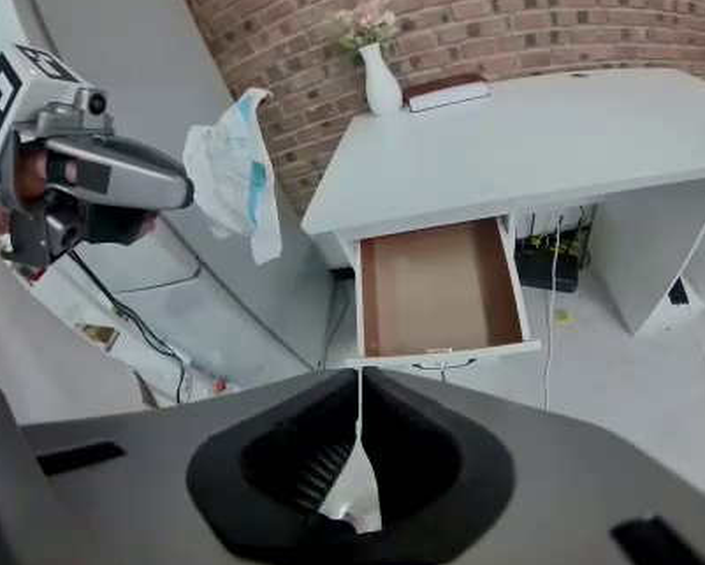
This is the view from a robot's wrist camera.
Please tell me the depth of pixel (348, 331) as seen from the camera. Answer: 127.9 cm
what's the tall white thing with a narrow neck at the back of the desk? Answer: It's a vase.
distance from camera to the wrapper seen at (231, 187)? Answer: 14.5 cm
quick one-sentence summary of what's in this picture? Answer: A gripper's view of a white desk with an open drawer by a brick-patterned wall, with flowers and a book on top and a second gripper at left near a crumpled white-and-blue plastic piece.
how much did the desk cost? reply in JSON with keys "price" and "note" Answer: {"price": null, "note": "can't tell the price from a photo"}
